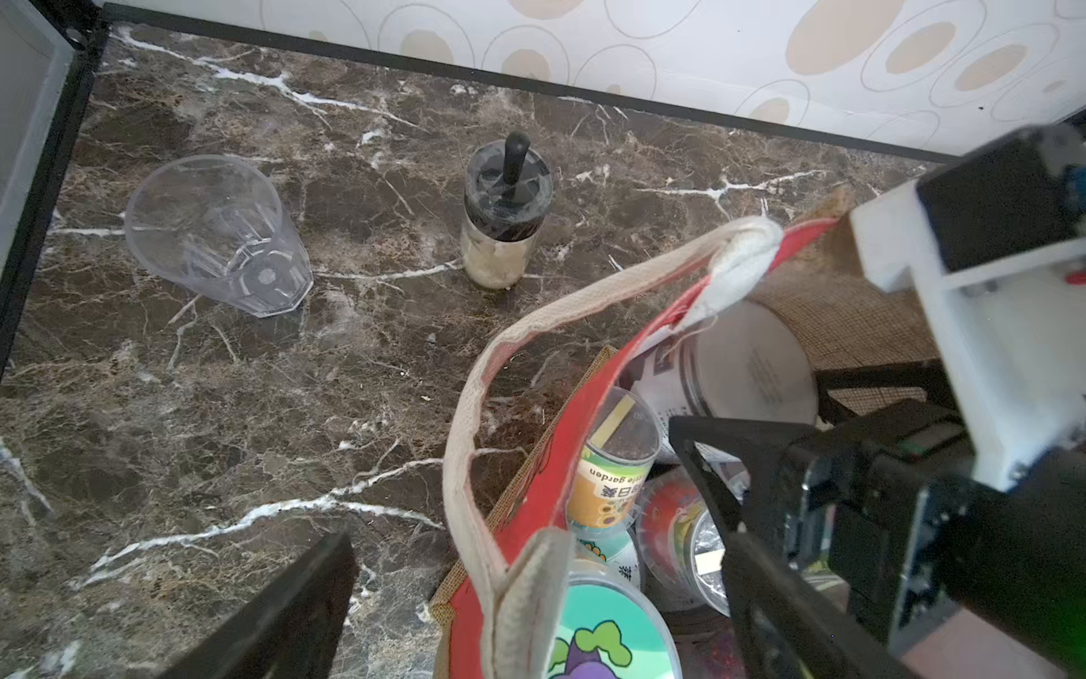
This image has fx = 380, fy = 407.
Let's figure out how wide the jar lid located at (507,175) is.

about 6.7 centimeters

What's the camera depth reading for the jar lid located at (507,175)?

about 25.2 centimeters

